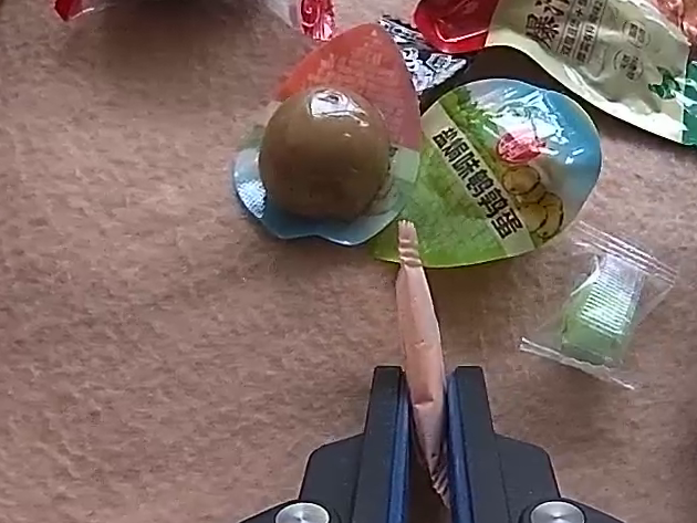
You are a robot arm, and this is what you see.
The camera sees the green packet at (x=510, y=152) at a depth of 0.133 meters.
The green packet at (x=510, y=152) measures 0.034 meters across.
